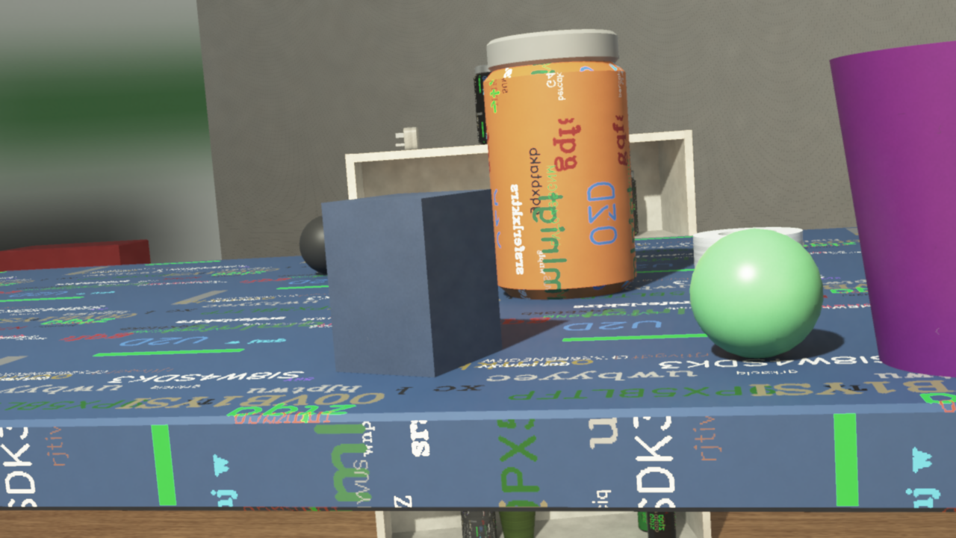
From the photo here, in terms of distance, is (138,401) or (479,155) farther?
(479,155)

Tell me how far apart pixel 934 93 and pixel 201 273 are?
1.940ft

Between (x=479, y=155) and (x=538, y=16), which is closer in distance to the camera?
(x=479, y=155)

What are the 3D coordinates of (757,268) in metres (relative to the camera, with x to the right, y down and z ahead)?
(0.088, 0.000, 0.330)

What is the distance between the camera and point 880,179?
30.8 centimetres

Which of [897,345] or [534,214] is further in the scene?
[534,214]

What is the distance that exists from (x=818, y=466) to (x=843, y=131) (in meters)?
0.106

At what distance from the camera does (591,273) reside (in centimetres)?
50.8

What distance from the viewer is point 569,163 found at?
1.643ft

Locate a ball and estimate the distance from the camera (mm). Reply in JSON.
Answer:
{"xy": [756, 293], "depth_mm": 328}

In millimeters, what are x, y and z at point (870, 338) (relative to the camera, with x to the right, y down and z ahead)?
(138, 24, 369)

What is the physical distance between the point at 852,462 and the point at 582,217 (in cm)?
23.9

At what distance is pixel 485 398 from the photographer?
320 mm

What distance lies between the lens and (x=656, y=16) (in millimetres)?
3602

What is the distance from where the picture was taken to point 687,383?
0.321 meters

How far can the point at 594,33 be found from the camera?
502 mm

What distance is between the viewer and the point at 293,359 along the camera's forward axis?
406mm

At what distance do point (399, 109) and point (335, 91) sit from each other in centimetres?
42.3
